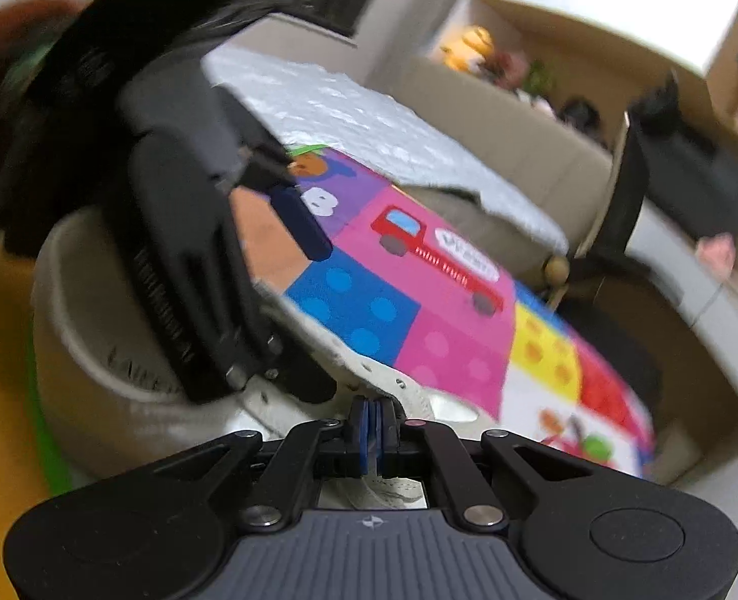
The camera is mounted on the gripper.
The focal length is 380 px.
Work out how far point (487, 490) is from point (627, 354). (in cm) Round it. The distance is about 107 cm.
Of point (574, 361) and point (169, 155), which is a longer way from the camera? It's point (574, 361).
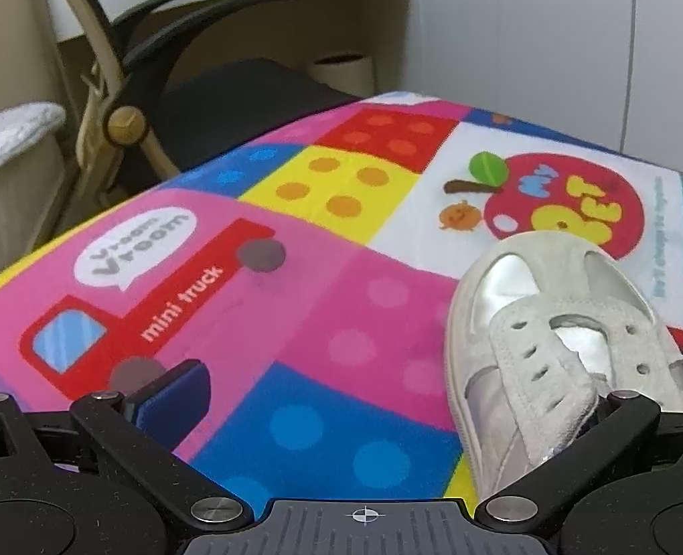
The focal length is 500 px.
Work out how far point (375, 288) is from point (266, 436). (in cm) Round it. The distance is about 11 cm.
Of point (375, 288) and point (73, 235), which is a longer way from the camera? It's point (73, 235).
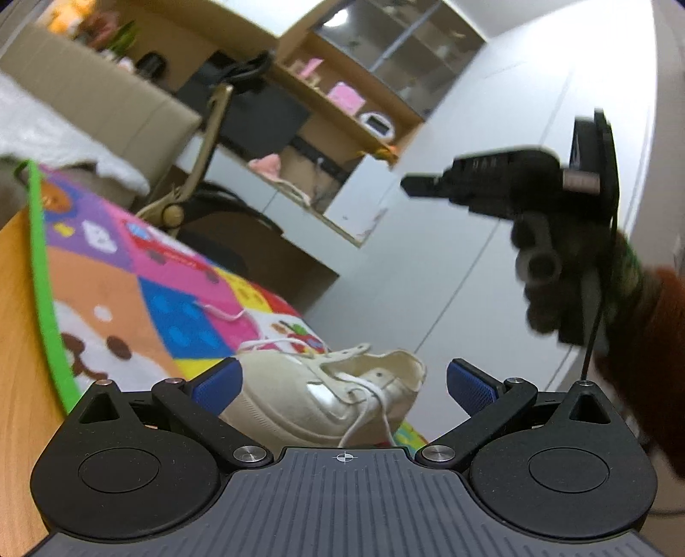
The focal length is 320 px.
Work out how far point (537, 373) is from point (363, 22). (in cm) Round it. The distance is about 209 cm.
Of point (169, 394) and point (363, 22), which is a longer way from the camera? It's point (363, 22).
